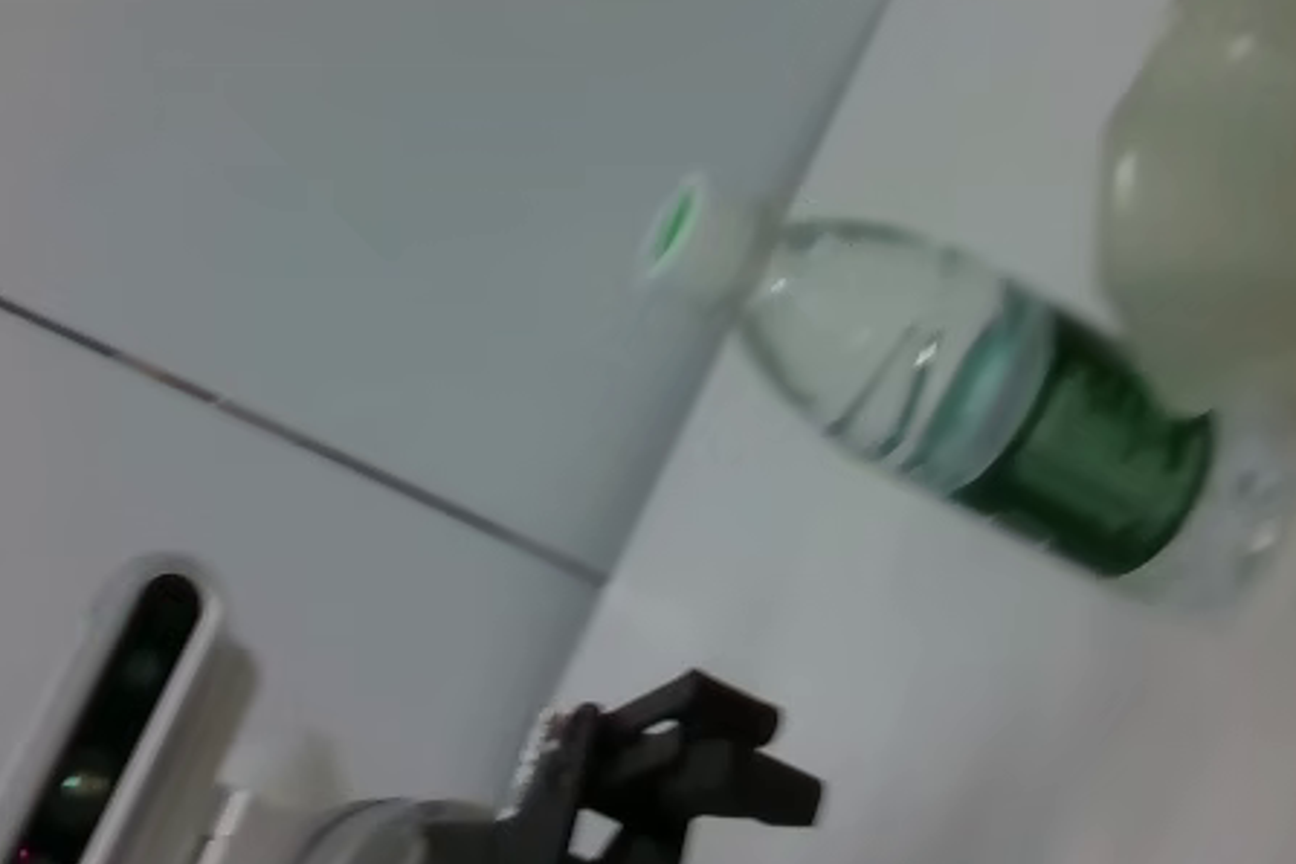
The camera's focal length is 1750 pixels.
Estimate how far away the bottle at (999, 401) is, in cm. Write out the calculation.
Physical size ≈ 17.9 cm
Endpoints: (653, 228), (1278, 540)
Apparent size = √((1278 − 653)² + (540 − 228)²) = 699 px
Distance from the camera = focal length × physical size / apparent size = 1750 × 17.9 / 699 = 44.8 cm
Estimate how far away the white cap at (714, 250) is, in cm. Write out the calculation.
Physical size ≈ 2.9 cm
Endpoints: (654, 220), (758, 272)
Apparent size = √((758 − 654)² + (272 − 220)²) = 116 px
Distance from the camera = focal length × physical size / apparent size = 1750 × 2.9 / 116 = 43.8 cm
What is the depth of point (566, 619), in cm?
89.4
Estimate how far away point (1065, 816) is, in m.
0.477
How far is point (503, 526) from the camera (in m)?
0.884
